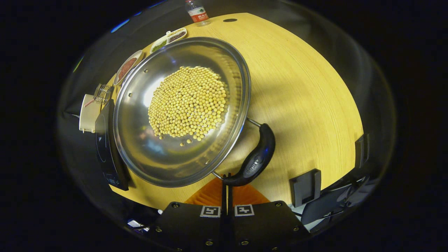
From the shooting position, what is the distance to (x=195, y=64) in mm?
191

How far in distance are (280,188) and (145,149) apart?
0.848 feet

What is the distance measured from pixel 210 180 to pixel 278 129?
0.144 metres

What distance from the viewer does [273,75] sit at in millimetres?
169

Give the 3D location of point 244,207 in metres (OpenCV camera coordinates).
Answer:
(0.015, 0.066, 0.062)

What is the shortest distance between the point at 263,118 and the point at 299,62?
0.181 metres

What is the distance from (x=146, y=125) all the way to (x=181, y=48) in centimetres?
20.1

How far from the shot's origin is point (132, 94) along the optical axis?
183 mm

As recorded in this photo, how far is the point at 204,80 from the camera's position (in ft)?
0.602

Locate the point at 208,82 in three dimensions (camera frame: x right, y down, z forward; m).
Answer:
(-0.028, -0.094, 0.181)

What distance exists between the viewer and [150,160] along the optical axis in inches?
6.50

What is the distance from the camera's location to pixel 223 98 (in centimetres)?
17.2

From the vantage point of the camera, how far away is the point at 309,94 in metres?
0.149

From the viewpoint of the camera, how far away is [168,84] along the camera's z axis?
199 millimetres

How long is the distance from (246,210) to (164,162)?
158 millimetres

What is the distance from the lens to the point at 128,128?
0.181 metres

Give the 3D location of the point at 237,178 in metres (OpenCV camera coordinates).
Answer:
(0.014, 0.057, 0.103)

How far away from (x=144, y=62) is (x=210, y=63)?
0.154 metres
